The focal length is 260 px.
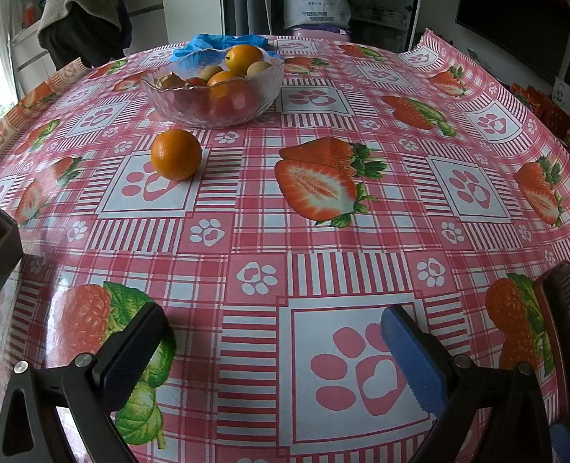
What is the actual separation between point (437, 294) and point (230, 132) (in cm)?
19.1

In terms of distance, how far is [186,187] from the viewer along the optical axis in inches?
6.35

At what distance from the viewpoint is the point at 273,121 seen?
0.213 metres

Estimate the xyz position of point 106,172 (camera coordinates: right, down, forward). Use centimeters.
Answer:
(-14.5, -4.9, 17.1)

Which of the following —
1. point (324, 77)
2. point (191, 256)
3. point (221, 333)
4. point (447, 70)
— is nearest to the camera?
point (221, 333)

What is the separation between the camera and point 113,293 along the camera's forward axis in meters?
0.114

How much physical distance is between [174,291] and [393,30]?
71.67 inches

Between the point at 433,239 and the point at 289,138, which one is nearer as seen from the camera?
the point at 433,239

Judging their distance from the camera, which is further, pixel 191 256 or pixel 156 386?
pixel 191 256

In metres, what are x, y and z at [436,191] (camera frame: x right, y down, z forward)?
(0.116, -0.031, 0.172)

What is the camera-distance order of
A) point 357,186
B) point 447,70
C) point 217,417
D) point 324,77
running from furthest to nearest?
point 447,70 → point 324,77 → point 357,186 → point 217,417

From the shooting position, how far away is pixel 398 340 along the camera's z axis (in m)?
0.090

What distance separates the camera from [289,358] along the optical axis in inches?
4.07

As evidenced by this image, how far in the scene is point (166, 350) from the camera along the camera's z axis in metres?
0.101

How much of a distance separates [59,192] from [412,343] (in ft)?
0.860

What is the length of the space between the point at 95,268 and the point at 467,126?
0.400 meters

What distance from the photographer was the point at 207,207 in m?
0.152

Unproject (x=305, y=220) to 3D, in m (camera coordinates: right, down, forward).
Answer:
(0.012, -0.006, 0.149)

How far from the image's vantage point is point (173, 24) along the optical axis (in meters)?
0.810

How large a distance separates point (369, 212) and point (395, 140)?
0.098 m

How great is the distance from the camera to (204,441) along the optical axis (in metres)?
0.078

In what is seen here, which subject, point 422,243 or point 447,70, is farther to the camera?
point 447,70

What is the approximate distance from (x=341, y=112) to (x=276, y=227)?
0.154 m
